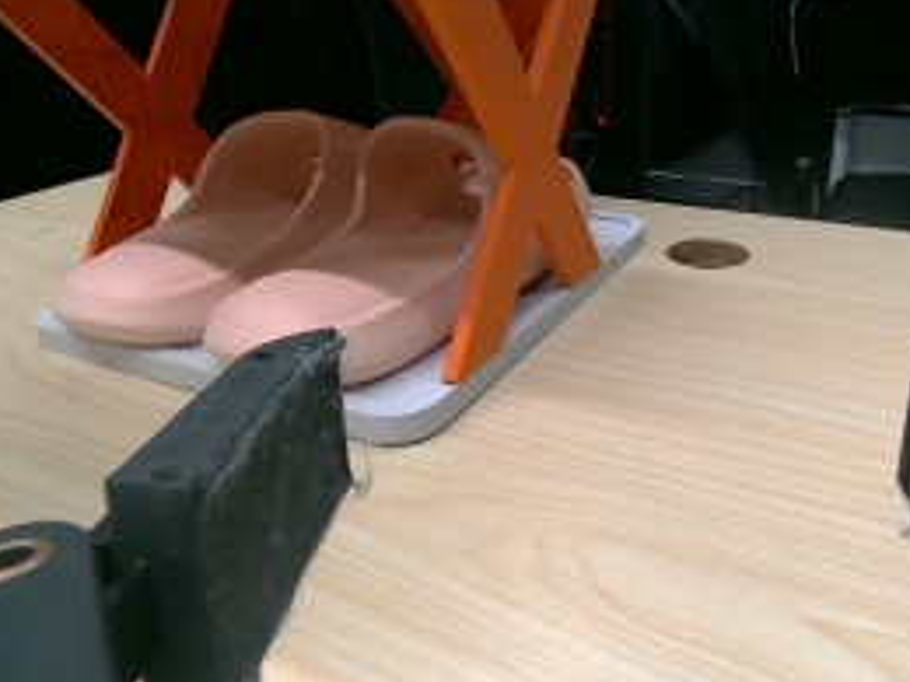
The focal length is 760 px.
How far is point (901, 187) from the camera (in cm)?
122.6
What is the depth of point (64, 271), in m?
0.466
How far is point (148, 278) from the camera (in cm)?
33.9
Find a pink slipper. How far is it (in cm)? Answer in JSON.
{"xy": [271, 201], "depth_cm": 43.8}
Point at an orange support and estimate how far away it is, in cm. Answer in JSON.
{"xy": [509, 43], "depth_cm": 28.9}
